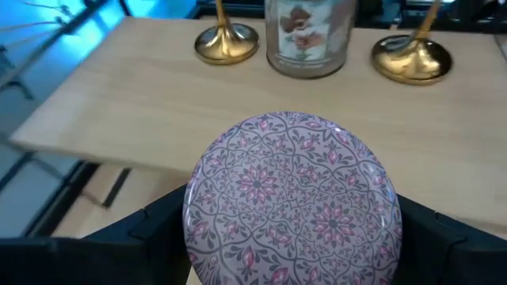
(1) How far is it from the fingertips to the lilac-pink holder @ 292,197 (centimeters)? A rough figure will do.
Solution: approx. 4cm
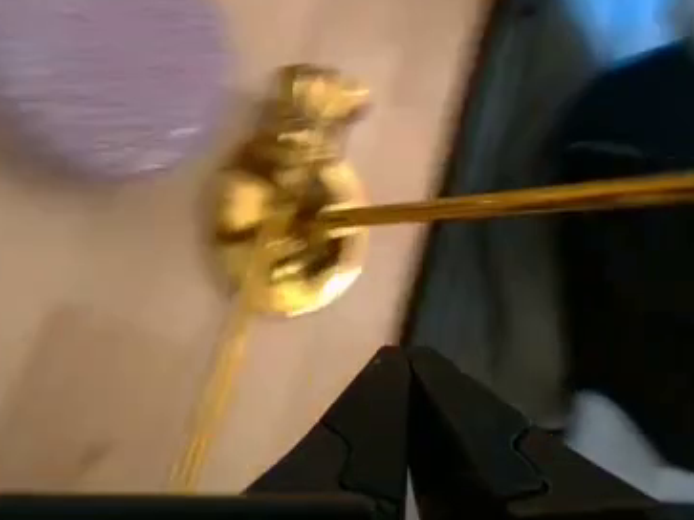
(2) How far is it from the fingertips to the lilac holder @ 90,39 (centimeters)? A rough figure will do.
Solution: approx. 11cm
